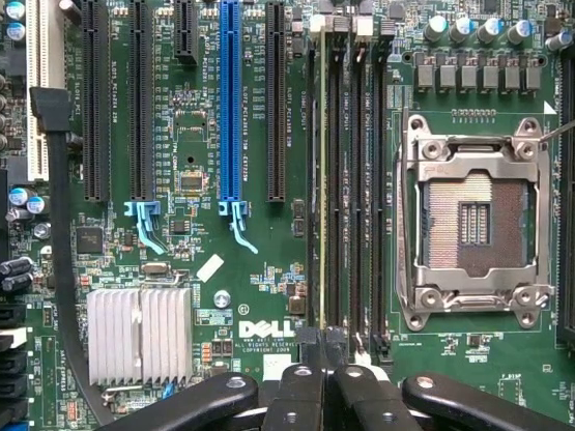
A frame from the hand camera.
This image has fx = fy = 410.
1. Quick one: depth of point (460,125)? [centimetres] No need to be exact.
roughly 20 cm
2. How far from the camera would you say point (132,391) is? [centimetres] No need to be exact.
roughly 20 cm
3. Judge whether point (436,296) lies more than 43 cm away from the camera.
nope
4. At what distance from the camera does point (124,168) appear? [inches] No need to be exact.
roughly 8 in
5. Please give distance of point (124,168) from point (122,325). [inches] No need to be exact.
roughly 3 in
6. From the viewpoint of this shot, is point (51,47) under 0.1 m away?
nope
